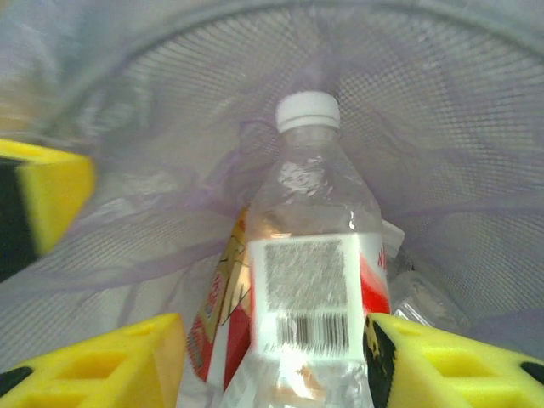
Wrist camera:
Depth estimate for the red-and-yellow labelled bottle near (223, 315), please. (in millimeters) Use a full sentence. The camera is separated from the red-and-yellow labelled bottle near (223, 315) by 244 mm.
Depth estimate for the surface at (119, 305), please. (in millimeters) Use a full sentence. The camera is separated from the surface at (119, 305) by 205 mm.
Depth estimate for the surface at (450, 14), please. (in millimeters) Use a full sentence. The camera is separated from the surface at (450, 14) by 105 mm.
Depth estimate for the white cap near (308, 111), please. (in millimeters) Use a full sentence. The camera is separated from the white cap near (308, 111) by 161 mm.
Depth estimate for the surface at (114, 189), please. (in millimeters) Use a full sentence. The camera is separated from the surface at (114, 189) by 156 mm.
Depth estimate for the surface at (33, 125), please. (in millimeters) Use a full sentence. The camera is separated from the surface at (33, 125) by 126 mm.
